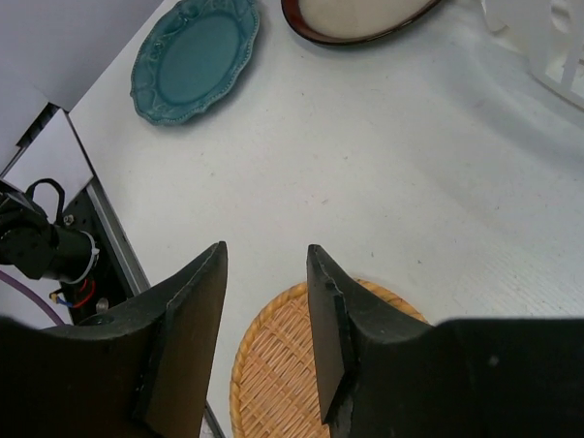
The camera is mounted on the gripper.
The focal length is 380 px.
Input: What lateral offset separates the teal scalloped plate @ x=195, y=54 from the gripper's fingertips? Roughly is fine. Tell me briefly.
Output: Roughly 0.11 m left.
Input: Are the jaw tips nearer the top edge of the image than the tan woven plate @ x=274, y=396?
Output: Yes.
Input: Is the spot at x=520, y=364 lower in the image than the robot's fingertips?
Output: Yes.
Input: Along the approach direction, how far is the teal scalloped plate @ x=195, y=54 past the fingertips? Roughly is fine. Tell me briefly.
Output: That'd be 0.39 m.
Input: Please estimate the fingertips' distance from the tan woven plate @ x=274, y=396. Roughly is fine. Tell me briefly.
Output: Roughly 0.20 m.
